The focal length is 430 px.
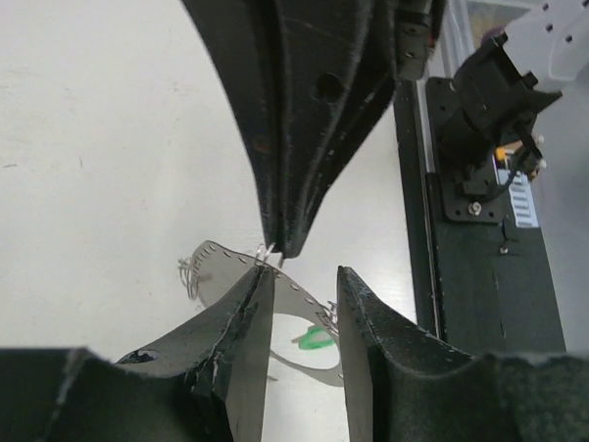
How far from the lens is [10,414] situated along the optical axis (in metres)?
0.031

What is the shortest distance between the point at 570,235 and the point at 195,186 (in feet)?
1.401

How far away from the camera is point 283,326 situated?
40.6 cm

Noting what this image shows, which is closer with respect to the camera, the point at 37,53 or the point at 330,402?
the point at 330,402

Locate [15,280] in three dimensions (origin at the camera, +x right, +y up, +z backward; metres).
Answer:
(-0.257, -0.055, -0.397)

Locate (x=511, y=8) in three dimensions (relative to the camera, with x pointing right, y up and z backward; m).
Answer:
(0.311, 0.305, -0.597)

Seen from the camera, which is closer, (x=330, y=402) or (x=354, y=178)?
(x=330, y=402)

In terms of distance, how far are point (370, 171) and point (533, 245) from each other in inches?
7.86

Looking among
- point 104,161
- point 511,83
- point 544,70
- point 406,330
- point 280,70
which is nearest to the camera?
point 406,330

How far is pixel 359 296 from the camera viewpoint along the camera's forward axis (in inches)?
4.30

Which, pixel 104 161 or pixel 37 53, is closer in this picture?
pixel 104 161

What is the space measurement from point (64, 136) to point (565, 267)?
0.565 metres

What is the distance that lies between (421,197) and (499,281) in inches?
4.81

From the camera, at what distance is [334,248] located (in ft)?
1.447

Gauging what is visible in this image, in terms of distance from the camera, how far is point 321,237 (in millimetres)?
444

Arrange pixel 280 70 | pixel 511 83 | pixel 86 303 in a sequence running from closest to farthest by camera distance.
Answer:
1. pixel 280 70
2. pixel 511 83
3. pixel 86 303

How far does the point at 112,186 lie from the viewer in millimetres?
441

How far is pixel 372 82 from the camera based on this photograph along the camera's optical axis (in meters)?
0.150

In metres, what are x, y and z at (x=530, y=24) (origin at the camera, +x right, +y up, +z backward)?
(0.193, 0.160, -0.339)

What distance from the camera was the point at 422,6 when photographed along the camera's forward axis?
0.398 feet

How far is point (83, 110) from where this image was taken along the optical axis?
1.543 feet

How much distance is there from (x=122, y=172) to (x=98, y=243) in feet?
0.257

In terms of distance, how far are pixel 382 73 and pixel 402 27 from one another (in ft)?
0.060
